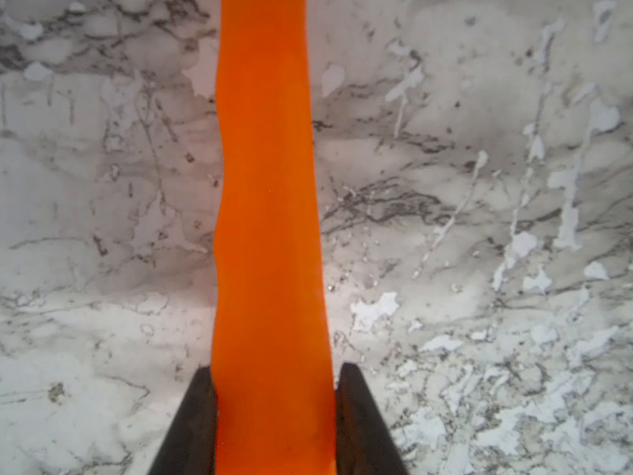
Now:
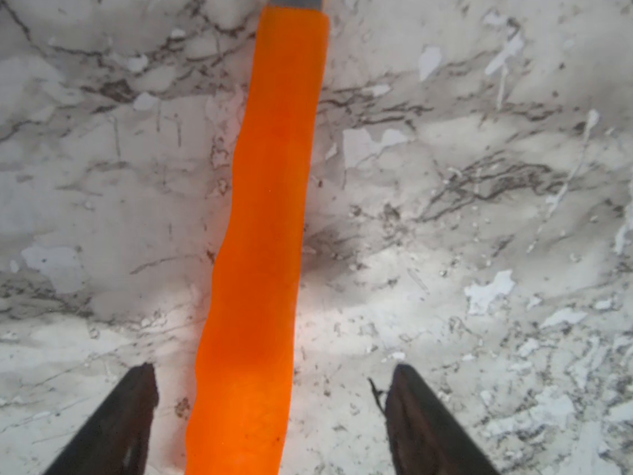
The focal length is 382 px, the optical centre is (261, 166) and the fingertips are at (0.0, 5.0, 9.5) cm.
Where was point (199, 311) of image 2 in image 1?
[81, 296]
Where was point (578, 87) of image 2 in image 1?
[471, 127]
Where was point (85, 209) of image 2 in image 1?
out of view
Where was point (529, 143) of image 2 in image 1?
[422, 174]
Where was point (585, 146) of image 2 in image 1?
[473, 184]
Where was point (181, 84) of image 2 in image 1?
[77, 60]
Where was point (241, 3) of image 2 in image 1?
out of view
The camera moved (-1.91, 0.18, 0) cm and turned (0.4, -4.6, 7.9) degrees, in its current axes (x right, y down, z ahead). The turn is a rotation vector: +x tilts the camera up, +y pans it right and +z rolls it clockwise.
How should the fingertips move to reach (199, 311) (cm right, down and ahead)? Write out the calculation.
Same point in image 1: (81, 296)
Lens distortion: small
With the camera's turn undone = (81, 296) rotated by (-0.4, 4.6, -7.9) degrees = (136, 316)
Disparity in x = 136 − 199 = -63 px
Pixels from centre = 136 − 261 = -125 px
Depth = (focal length × move right − pixels from centre × move ahead) ÷ disparity = (382 × (-1.91) − (-125) × 0) ÷ (-63) = (-729.62 − 0) ÷ (-63) = -729.62 ÷ (-63) = 11.6 cm
Right of the camera ≈ -1.9 cm
Down from the camera ≈ 4.1 cm
From the fingertips = (right, down, depth) − fingertips = (-1.9, 4.1, 11.6) − (0.0, 5.0, 9.5) = (-1.9, -0.9, 2.1) cm
Between the fingers? no
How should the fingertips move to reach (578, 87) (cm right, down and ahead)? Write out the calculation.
Same point in image 1: (471, 127)
Lens distortion: small
With the camera's turn undone = (471, 127) rotated by (-0.4, 4.6, -7.9) degrees = (505, 96)
Disparity in x = 505 − 578 = -73 px
Pixels from centre = 505 − 261 = 244 px
Depth = (focal length × move right − pixels from centre × move ahead) ÷ disparity = (382 × (-1.91) − 244 × 0) ÷ (-73) = (-729.62 − 0) ÷ (-73) = -729.62 ÷ (-73) = 10.0 cm
Right of the camera = (x − centre x) × depth ÷ focal length = (578 − 261) × 10.0 ÷ 382 = 8.3 cm
Down from the camera = (y − centre y) × depth ÷ focal length = (87 − 166) × 10.0 ÷ 382 = -2.1 cm
From the fingertips = (right, down, depth) − fingertips = (8.3, -2.1, 10.0) − (0.0, 5.0, 9.5) = (8.3, -7.1, 0.5) cm
Between the fingers? no
